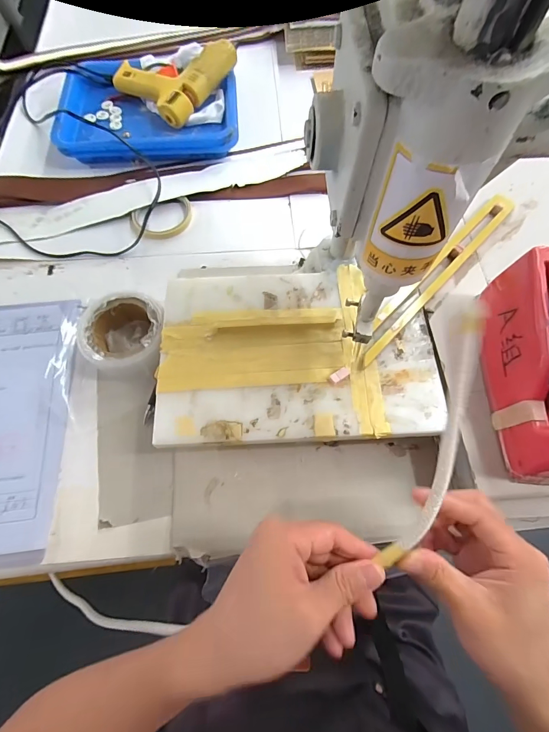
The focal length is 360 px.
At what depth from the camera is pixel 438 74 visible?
0.15 m

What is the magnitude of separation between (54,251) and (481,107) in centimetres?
54.9

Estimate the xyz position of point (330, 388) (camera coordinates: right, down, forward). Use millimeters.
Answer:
(59, 23, 380)

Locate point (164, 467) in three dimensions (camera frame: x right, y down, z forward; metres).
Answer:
(-0.122, 0.114, 0.404)

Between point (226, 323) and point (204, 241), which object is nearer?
point (226, 323)

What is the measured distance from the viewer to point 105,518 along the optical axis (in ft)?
1.25

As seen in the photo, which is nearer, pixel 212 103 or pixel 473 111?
pixel 473 111

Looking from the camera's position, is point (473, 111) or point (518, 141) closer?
point (473, 111)

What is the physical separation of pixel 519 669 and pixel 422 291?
1.117 ft

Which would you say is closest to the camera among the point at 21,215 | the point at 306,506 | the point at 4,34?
the point at 306,506

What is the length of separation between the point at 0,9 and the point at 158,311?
218.2 centimetres

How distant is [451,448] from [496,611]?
0.11 metres

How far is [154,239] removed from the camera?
52.9 cm

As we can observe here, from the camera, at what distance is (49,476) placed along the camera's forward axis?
39.9 centimetres

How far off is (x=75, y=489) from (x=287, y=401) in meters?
0.25

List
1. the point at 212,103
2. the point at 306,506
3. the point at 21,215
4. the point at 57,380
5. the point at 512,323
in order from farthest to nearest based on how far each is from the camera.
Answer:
the point at 212,103 → the point at 21,215 → the point at 57,380 → the point at 306,506 → the point at 512,323

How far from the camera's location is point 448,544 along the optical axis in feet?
0.99

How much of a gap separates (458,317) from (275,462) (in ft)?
0.86

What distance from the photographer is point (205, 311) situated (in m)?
0.41

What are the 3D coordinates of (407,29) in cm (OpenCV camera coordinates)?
(5.8, -14.6, 15.8)

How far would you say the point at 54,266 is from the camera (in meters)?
0.51

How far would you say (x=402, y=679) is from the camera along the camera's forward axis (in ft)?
1.33

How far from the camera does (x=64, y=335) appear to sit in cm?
46.5
